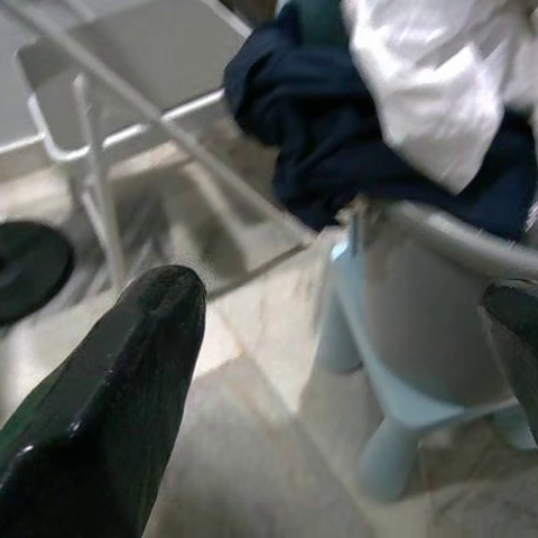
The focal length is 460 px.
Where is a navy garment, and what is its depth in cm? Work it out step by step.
Location: (296, 95)
Edge pixels: (224, 78), (523, 224)
Span in the image = √((523 - 224)² + (224 - 78)²) = 333 px
True span ≈ 25.7 cm
Distance from the camera = focal length · true span / span in the image = 460 · 25.7 / 333 = 35.5 cm
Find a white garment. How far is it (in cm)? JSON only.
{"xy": [441, 62], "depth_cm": 29.0}
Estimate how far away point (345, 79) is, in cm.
31.4
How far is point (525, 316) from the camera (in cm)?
8.7
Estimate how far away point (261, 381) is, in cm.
89.8
